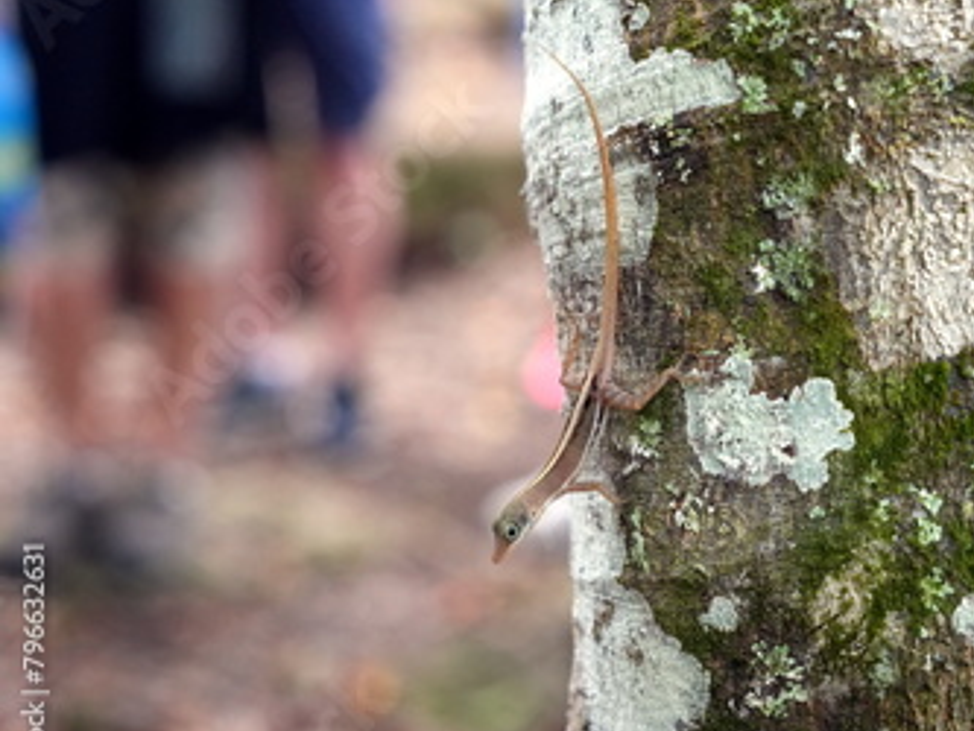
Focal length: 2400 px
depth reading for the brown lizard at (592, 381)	28 inches
